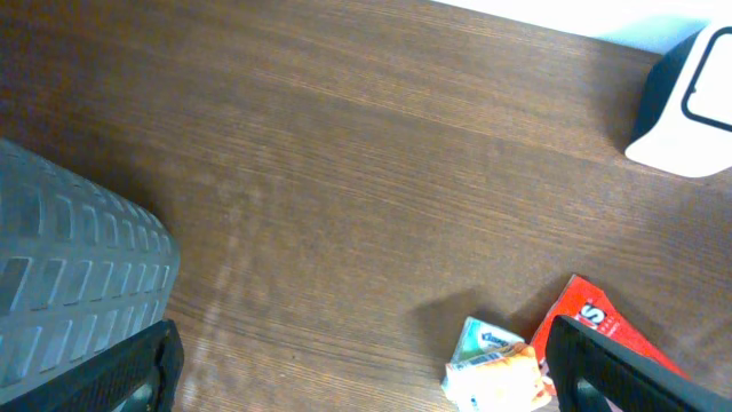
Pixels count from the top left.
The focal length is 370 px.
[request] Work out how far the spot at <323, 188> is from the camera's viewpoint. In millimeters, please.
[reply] That's 400mm.
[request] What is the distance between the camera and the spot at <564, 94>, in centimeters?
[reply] About 42.3cm from the camera.
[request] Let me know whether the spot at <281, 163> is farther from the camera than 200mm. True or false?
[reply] True
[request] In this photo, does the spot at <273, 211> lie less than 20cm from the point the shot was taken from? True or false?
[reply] False
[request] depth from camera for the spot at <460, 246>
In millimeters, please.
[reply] Depth: 389mm.
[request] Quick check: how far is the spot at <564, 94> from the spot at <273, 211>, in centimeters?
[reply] The distance is about 35.3cm.
